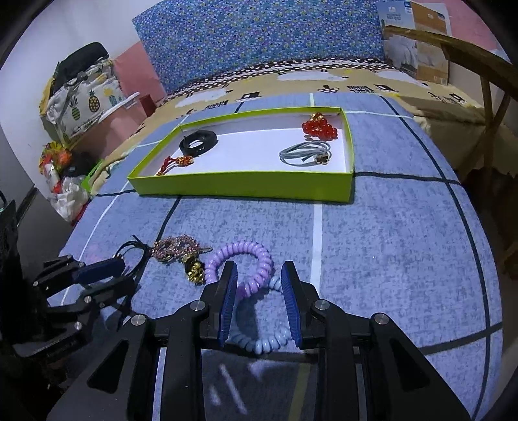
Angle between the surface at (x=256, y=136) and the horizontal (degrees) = 1
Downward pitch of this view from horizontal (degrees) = 47
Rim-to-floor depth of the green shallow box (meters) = 0.031
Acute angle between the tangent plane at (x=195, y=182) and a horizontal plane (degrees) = 88
